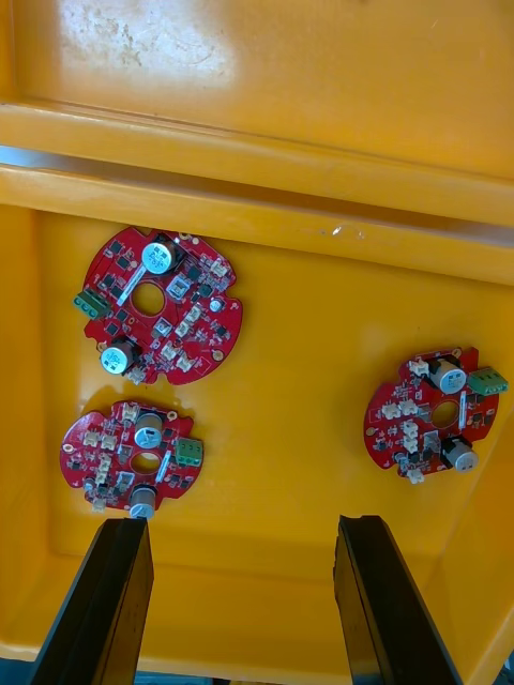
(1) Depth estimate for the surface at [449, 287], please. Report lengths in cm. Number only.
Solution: 23.9
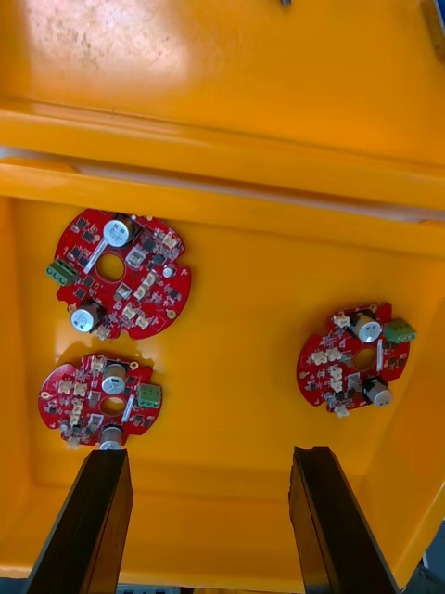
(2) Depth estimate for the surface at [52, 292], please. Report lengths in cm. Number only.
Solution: 25.2
